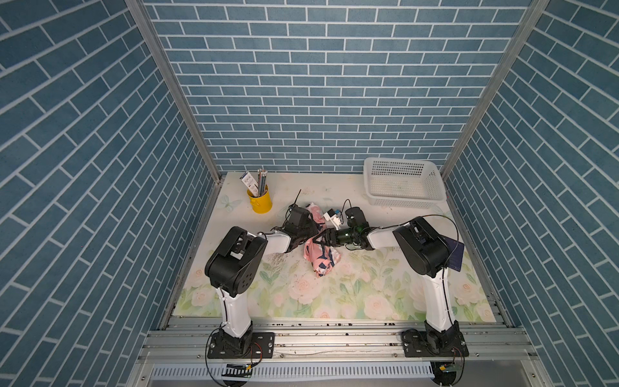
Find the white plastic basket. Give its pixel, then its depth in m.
(394, 183), 1.214 m
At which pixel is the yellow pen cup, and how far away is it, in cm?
(261, 204), 102.3 cm
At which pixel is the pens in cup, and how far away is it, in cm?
(261, 174), 100.1 cm
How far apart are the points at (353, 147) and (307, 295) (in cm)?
68.0
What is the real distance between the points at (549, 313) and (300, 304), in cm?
75.5
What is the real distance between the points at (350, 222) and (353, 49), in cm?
59.6
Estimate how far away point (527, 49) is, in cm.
76.8
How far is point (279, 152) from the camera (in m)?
1.147
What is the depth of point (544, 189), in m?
0.706
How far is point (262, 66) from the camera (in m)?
0.851
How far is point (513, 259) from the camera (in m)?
0.822
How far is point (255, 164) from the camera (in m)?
1.212
